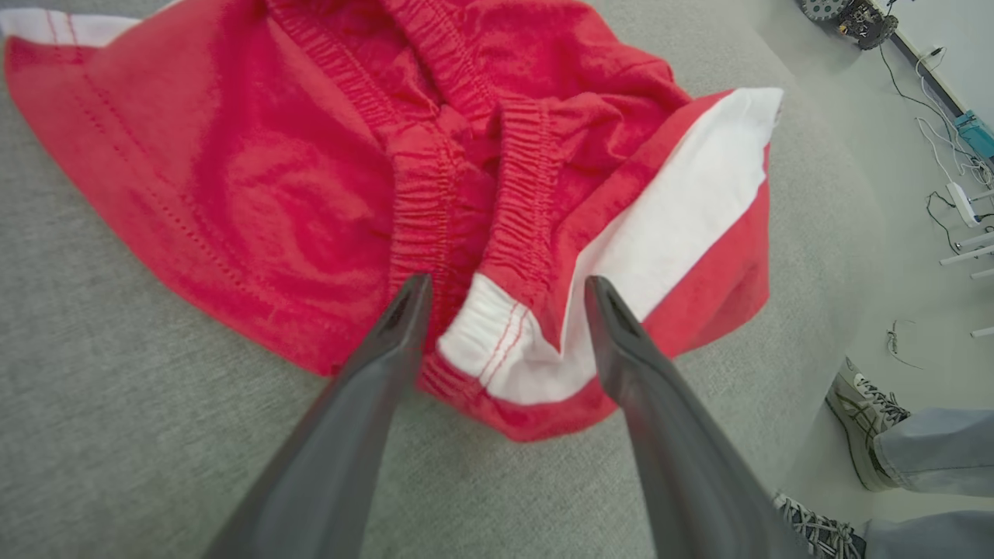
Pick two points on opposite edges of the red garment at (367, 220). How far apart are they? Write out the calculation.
Physical size ≈ 20.5 cm
Endpoints: (105, 220), (766, 220)
Size in the image = 766 − 105 = 661 px
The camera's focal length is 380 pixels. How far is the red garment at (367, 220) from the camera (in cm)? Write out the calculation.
Depth = focal length × physical size ÷ size in the image = 380 × 20.5 ÷ 661 = 11.8 cm
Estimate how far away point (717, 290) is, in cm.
12.3
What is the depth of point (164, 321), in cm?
9.6
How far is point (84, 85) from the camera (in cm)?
9.2
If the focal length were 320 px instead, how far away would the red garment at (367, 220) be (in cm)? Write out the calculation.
Depth = focal length × physical size ÷ size in the image = 320 × 20.5 ÷ 661 = 9.9 cm
